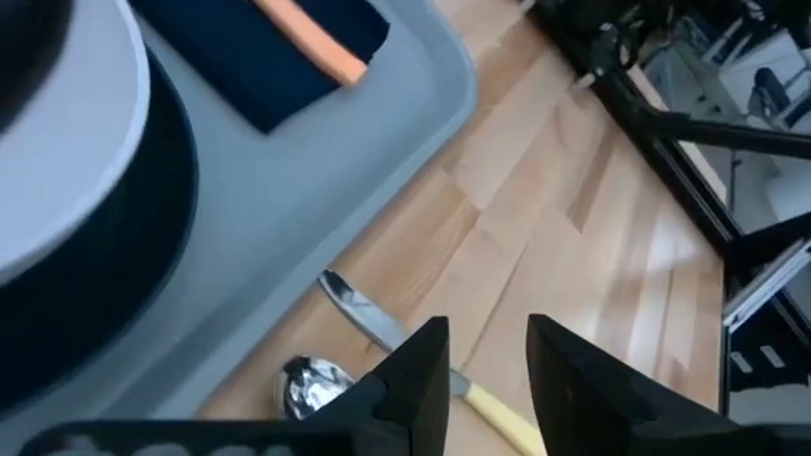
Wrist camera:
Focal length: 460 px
Operator: If the gripper closed right now aiming at the yellow-handled knife @ <382, 329>, on which side of the yellow-handled knife @ <382, 329>, from the camera's view, would the gripper close, right or left?
A) left B) right
Robot: B
Operator: To blur out the part of the dark round plate @ <73, 302> for privacy, which half of the image can stay sharp, right or left?
A) right B) left
Robot: A
Operator: If I poke the dark round plate @ <73, 302> on its right side, will it slide toward the centre of the photo?
A) no B) yes
Robot: A
